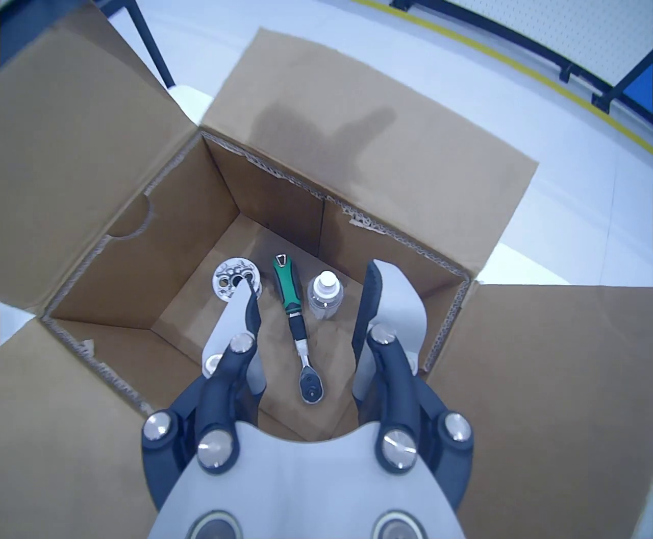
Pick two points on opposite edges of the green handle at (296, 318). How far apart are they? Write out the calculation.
True size ≈ 20.1 cm
Edge pixels: (282, 253), (314, 403)
Apparent size = √((314 - 282)² + (403 - 253)²) = 153 px
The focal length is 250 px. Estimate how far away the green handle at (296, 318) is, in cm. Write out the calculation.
Distance from the camera = focal length × true size / apparent size = 250 × 20.1 / 153 = 32.8 cm
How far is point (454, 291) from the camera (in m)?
0.220
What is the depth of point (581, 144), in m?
1.319
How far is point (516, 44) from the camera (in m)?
1.484
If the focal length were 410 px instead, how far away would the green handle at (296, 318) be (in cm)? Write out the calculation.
Distance from the camera = focal length × true size / apparent size = 410 × 20.1 / 153 = 53.9 cm
